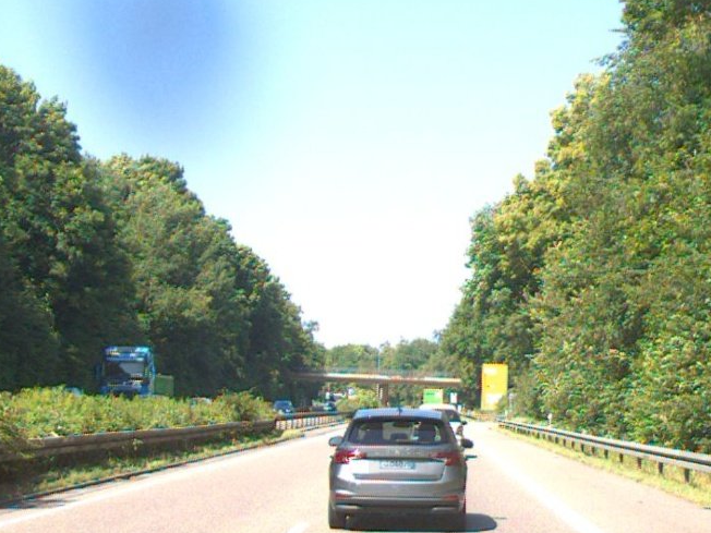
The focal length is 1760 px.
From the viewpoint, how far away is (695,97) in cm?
4815

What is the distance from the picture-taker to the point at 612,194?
58.4 meters

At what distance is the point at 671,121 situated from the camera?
4887 cm

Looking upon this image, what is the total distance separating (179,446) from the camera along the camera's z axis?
49.7 meters

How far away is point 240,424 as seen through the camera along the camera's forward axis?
62595mm

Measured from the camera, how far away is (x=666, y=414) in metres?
41.8

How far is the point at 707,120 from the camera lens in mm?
46408

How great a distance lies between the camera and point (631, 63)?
65312 mm

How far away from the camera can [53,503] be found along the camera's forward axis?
27.3m
